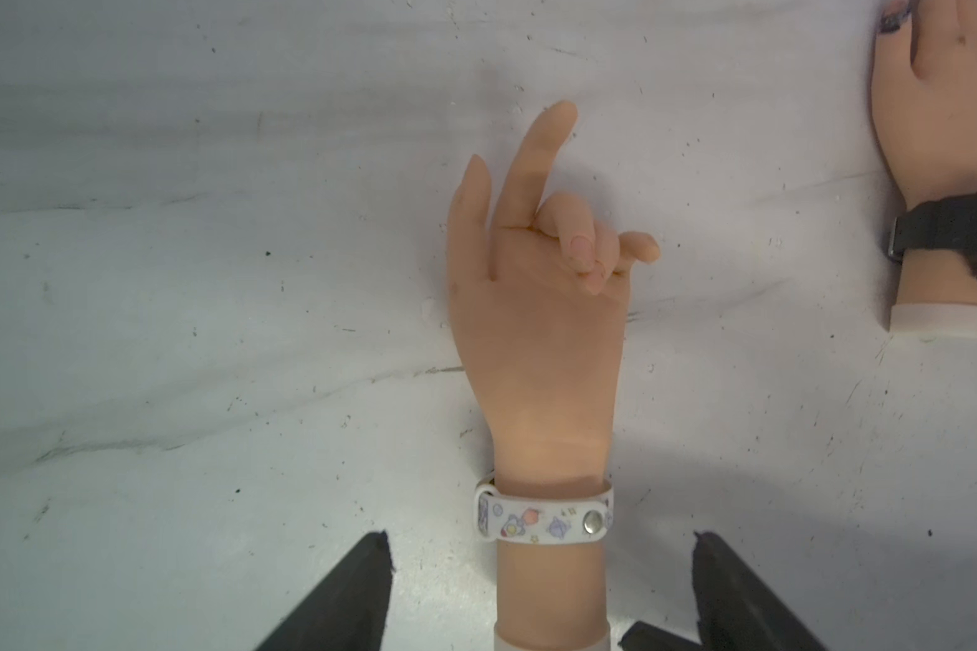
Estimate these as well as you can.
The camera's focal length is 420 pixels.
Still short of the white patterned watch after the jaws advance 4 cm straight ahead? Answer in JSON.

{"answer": true}

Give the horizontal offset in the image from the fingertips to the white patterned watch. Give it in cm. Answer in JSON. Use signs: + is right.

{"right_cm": -1.3}

